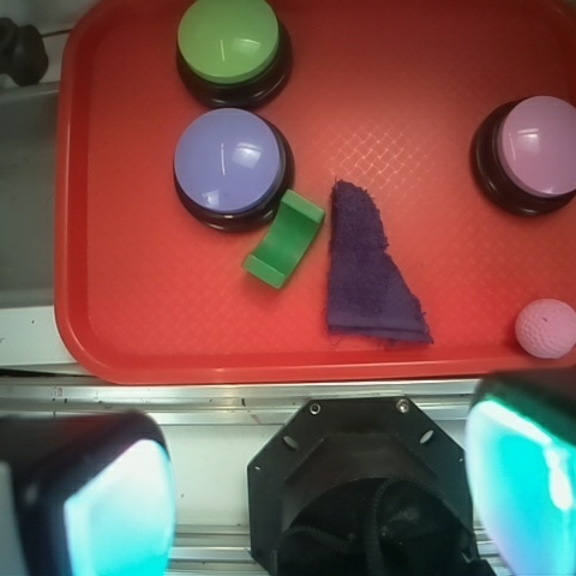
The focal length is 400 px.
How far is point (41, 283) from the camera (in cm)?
29.1
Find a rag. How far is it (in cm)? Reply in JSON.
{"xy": [367, 270], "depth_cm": 27.7}
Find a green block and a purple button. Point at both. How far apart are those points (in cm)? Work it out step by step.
Green block: at (283, 240), depth ≈ 27.9 cm
Purple button: at (229, 163), depth ≈ 25.8 cm
Difference in the image plane ≈ 5.9 cm
Depth difference = 27.9 - 25.8 = 2.1 cm
Straight-line distance = sqrt(difference in the image plane^2 + depth difference^2) = sqrt(5.9^2 + 2.1^2) = 6.3 cm
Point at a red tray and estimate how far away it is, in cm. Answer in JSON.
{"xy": [439, 72], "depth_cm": 29.6}
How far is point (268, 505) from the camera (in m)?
0.268
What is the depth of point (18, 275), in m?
0.291
